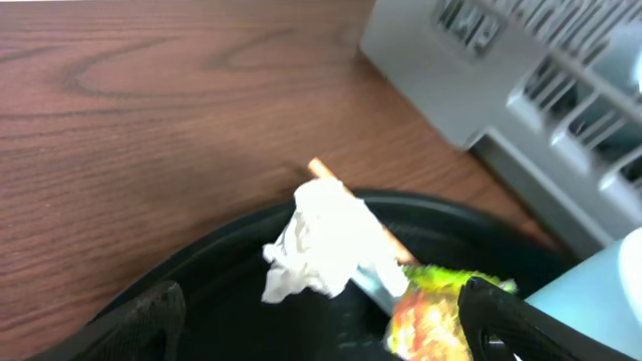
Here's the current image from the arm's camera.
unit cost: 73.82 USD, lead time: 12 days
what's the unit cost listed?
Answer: The unit cost is 73.82 USD.
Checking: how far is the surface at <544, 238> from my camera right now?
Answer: 24.7 centimetres
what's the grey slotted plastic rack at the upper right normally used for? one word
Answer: Holding
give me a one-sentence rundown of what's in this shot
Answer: A gripper's dark fingertips reach toward a crumpled white tissue, a thin wooden stick and a colourful wrapper in a round black container, with a grey slotted rack and a light blue object alongside on a wood-grain surface.
